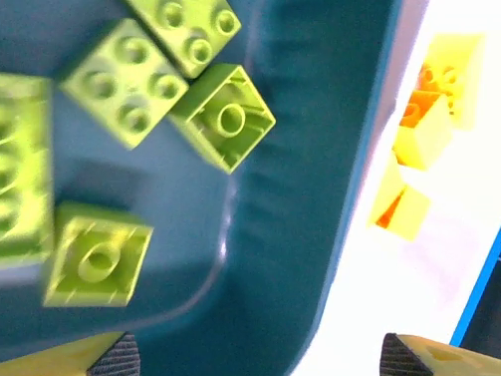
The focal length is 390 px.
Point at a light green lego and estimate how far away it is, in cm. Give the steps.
Location: (221, 116)
Endpoints: (194, 83), (255, 145)
Span in pixels = √((255 - 194)² + (145 - 83)²) = 87 px
Actual span ≈ 3.6 cm
Depth = focal length · actual span / span in pixels = 390 · 3.6 / 87 = 16.1 cm
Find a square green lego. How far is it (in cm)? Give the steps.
Location: (125, 82)
Endpoints: (92, 50), (164, 114)
Span in pixels = √((164 - 92)² + (114 - 50)²) = 96 px
Actual span ≈ 3.1 cm
Depth = focal length · actual span / span in pixels = 390 · 3.1 / 96 = 12.6 cm
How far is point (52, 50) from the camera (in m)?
0.13
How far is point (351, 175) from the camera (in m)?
0.15
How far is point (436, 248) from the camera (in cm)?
37.5
